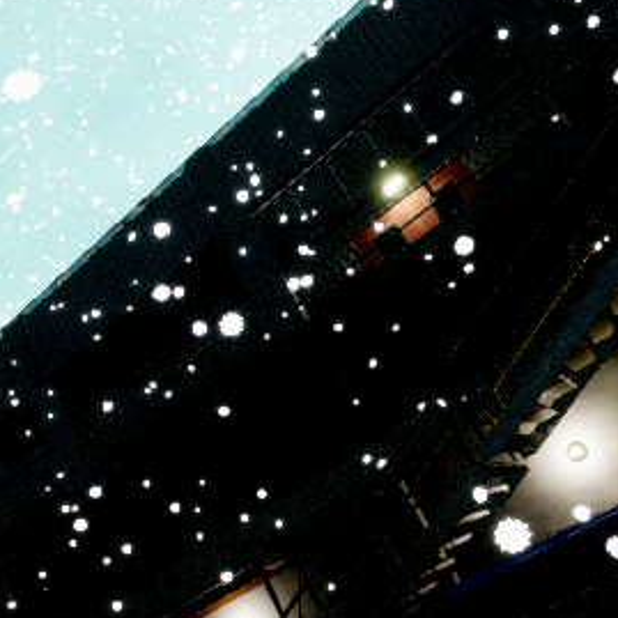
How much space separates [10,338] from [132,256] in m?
5.10

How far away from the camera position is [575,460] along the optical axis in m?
15.4

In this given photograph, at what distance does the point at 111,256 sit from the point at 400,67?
9449mm

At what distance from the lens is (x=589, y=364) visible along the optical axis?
1096 centimetres

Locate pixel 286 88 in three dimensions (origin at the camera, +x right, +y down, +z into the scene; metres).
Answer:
(-0.69, -5.58, 19.98)

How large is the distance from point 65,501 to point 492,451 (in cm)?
1189

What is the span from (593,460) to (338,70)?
1115 cm

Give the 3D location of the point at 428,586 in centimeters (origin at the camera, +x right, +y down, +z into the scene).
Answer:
(178, 423, 1082)

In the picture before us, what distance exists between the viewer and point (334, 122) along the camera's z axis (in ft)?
63.0

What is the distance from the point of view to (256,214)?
19.8 metres

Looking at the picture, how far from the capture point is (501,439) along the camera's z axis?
851 cm

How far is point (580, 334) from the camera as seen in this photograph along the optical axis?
8384mm

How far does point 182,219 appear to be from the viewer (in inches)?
816

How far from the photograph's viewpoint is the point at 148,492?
63.8 feet

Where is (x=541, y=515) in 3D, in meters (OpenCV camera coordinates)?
(4.85, 4.42, 15.48)

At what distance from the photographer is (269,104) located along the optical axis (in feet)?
66.0

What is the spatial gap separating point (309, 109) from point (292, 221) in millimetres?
2841

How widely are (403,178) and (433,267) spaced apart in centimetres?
332
